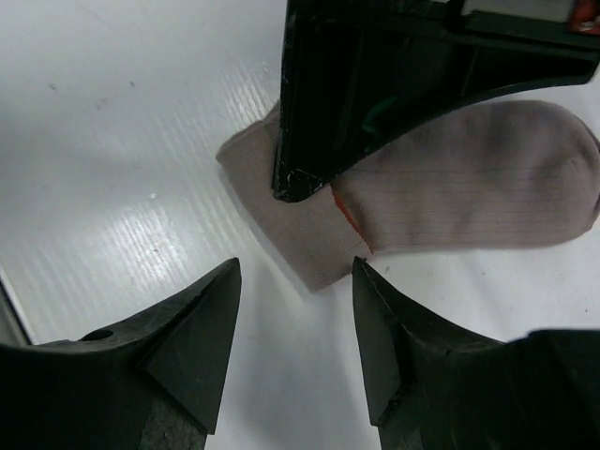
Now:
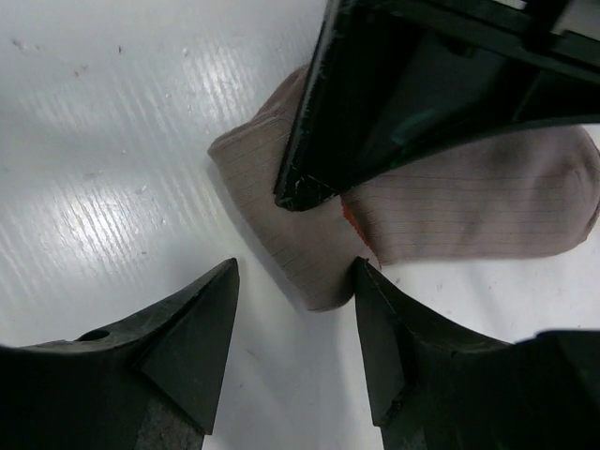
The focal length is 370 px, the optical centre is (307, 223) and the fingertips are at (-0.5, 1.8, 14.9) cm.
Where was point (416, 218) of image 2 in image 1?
[409, 210]
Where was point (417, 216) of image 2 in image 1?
[410, 207]
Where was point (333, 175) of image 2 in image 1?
[317, 166]
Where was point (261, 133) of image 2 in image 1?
[254, 137]
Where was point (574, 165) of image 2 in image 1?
[570, 155]
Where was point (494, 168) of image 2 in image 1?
[486, 161]
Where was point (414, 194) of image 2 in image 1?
[407, 187]
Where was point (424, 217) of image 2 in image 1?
[417, 208]
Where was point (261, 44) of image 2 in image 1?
[247, 66]
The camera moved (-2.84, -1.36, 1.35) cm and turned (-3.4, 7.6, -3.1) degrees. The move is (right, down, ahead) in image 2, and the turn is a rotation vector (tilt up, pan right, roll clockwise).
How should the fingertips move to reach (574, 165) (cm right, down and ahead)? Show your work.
Same point in image 1: (570, 155)
Lens distortion: small
Corrected for the turn = (570, 155) rotated by (3.4, -7.6, 3.1) degrees = (508, 151)
Parallax in x = 508 - 574 = -66 px
Pixels from centre = 508 - 307 = 201 px
Depth = (focal length * move right - pixels from centre * move ahead) / parallax = (370 * (-2.84) - 201 * 1.35) / (-66) = (-1050.8 - 271.35) / (-66) = -1322.15 / (-66) = 20.0 cm
Right of the camera: about 14.6 cm
Down from the camera: about -3.2 cm
Offset = (right, down, depth) - fingertips = (14.6, -3.2, 20.0) - (-0.5, 1.8, 14.9) = (15.1, -5.0, 5.1) cm
Is that point where the fingertips would close? no
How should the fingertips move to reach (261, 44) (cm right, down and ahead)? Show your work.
Same point in image 1: (247, 66)
Lens distortion: small
Corrected for the turn = (247, 66) rotated by (3.4, -7.6, 3.1) degrees = (203, 30)
Parallax in x = 203 - 261 = -58 px
Pixels from centre = 203 - 307 = -104 px
Depth = (focal length * move right - pixels from centre * move ahead) / parallax = (370 * (-2.84) - (-104) * 1.35) / (-58) = (-1050.8 - (-140.4)) / (-58) = -910.4 / (-58) = 15.7 cm
Right of the camera = (x - centre x) * depth / focal length = (261 - 307) * 15.7 / 370 = -2.0 cm
Down from the camera = (y - centre y) * depth / focal length = (44 - 223) * 15.7 / 370 = -7.6 cm
Offset = (right, down, depth) - fingertips = (-2.0, -7.6, 15.7) - (-0.5, 1.8, 14.9) = (-1.5, -9.4, 0.8) cm
Is that point where the fingertips would close? no
